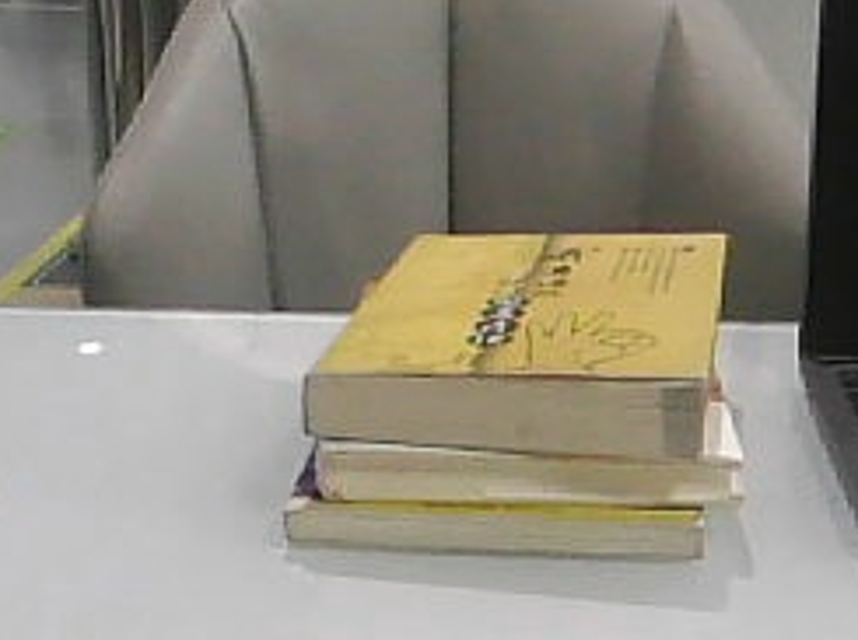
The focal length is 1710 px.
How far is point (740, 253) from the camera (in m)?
1.091
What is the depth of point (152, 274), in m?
1.059
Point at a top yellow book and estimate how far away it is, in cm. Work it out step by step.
Position in the image: (513, 340)
Endpoints: (330, 346), (712, 346)
Apparent size = 712 - 330 = 382 px
Real size ≈ 14.4 cm
Distance = focal length × real size / apparent size = 1710 × 14.4 / 382 = 64.5 cm
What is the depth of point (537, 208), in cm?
115.7
